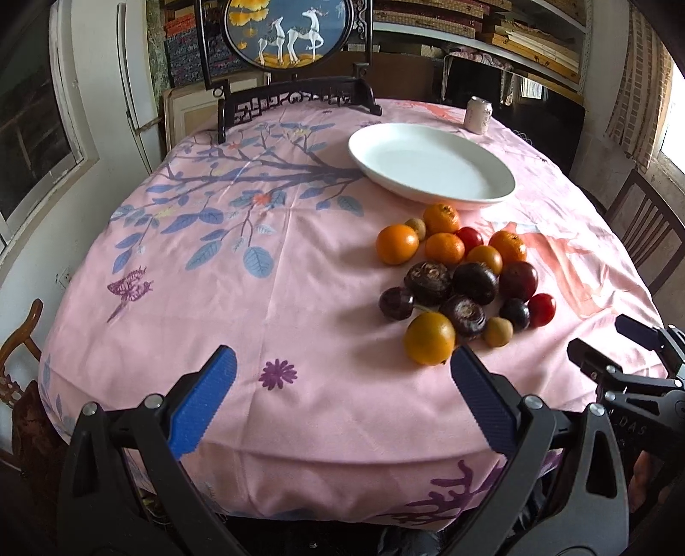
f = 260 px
How far is point (455, 260) to the white oval plate near (430, 165)? Round it.
Answer: 22 cm
Please estimate how far the dark stand near (291, 47) lies from point (475, 306). Round it.
Answer: 62 cm
Depth order question: does point (246, 394) come after the white oval plate near (430, 165) going away from the camera? True or false?
Answer: false
Camera-to-point (504, 145) range? Round it.
Answer: 48 cm
40 cm — is point (172, 99) closer than that to the camera? True or false?
Answer: false
depth from camera for the dark stand near (291, 47)
Round it.
Answer: 42 cm
